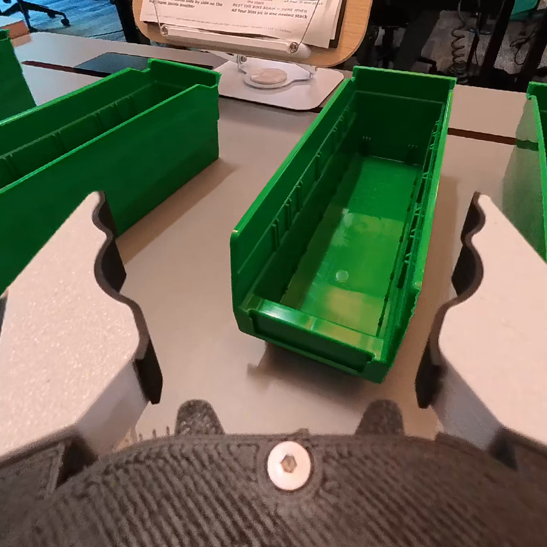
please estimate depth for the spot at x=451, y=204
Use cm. 36.2 cm
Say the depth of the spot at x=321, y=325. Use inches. 8.9 in
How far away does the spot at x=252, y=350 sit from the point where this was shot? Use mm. 276 mm
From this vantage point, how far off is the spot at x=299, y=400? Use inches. 9.9 in
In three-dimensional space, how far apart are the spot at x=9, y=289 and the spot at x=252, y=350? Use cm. 20.1 cm
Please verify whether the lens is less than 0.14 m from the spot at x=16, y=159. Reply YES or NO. NO
